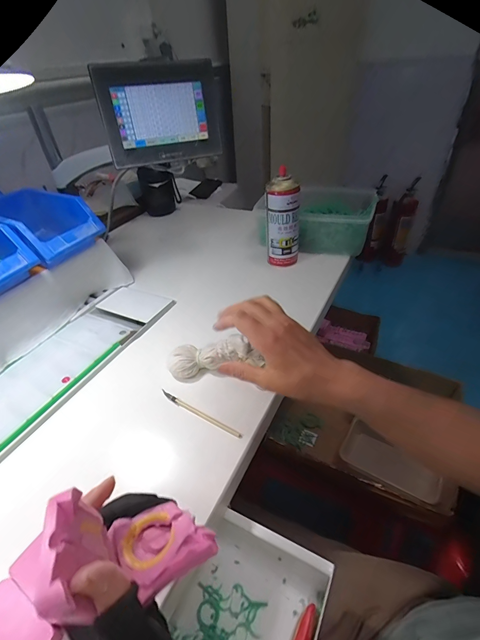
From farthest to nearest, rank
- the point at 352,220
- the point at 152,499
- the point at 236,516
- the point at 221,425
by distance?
1. the point at 352,220
2. the point at 221,425
3. the point at 236,516
4. the point at 152,499

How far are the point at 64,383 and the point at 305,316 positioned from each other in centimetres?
59.4

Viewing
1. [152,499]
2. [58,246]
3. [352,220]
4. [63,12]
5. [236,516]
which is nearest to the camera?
[152,499]

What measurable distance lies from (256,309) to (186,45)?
1.383 m

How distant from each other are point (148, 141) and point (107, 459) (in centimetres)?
59.6

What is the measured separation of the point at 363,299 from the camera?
5.764 feet

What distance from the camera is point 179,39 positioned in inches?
48.42

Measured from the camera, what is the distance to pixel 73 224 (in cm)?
60.1

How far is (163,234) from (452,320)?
4.777 ft

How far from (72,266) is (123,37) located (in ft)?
3.280

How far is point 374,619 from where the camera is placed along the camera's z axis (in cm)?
34.9

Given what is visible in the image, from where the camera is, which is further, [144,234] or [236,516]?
[144,234]

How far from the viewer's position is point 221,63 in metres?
1.519

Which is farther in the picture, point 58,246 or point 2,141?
point 2,141

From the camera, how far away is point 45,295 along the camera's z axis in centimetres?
52.8

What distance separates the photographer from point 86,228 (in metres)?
0.551

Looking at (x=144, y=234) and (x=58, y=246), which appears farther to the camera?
(x=144, y=234)

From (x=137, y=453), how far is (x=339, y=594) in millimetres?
432

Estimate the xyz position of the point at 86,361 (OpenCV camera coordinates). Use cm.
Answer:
(-23.2, 6.3, 49.5)

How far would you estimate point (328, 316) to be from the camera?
1508 mm

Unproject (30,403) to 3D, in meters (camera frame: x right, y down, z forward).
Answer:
(-0.279, 0.112, 0.434)

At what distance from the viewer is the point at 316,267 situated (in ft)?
2.477

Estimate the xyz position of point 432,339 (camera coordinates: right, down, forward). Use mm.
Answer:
(987, 98, 1684)
